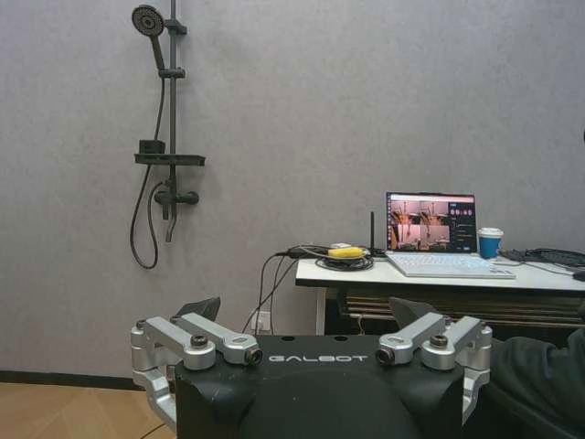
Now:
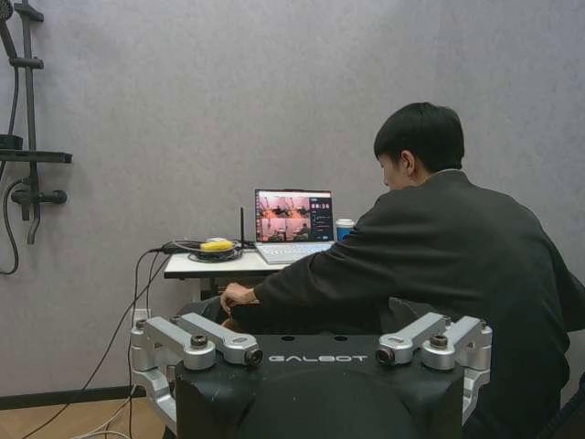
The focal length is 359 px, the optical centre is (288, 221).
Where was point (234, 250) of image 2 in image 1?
[364, 258]
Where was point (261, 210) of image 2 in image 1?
[397, 216]
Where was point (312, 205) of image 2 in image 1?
[451, 211]
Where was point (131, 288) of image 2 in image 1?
[255, 292]
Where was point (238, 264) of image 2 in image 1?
[368, 274]
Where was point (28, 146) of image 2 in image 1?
[169, 150]
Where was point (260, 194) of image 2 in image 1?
[393, 197]
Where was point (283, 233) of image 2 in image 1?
[418, 242]
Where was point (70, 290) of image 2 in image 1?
[199, 287]
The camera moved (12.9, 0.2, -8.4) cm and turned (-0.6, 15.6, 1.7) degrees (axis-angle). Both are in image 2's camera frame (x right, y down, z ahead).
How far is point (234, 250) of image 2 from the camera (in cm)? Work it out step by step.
In image 1: (364, 258)
Lens distortion: small
Corrected for the turn = (364, 258) rotated by (0.6, -15.6, -1.7) degrees = (266, 253)
Parallax in x = 266 − 234 = 32 px
Pixels from centre = 266 − 288 = -22 px
Depth = (focal length × move right − pixels from centre × move ahead) ÷ parallax = (359 × 12.9 − (-22) × (-8.4)) ÷ 32 = (4631.1 − 184.8) ÷ 32 = 4446.3 ÷ 32 = 138.9 cm
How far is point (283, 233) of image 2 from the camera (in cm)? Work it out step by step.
In image 1: (418, 242)
Lens distortion: small
Corrected for the turn = (418, 242) rotated by (0.6, -15.6, -1.7) degrees = (315, 235)
Parallax in x = 315 − 283 = 32 px
Pixels from centre = 315 − 288 = 27 px
Depth = (focal length × move right − pixels from centre × move ahead) ÷ parallax = (359 × 12.9 − 27 × (-8.4)) ÷ 32 = (4631.1 − (-226.8)) ÷ 32 = 4857.9 ÷ 32 = 151.8 cm
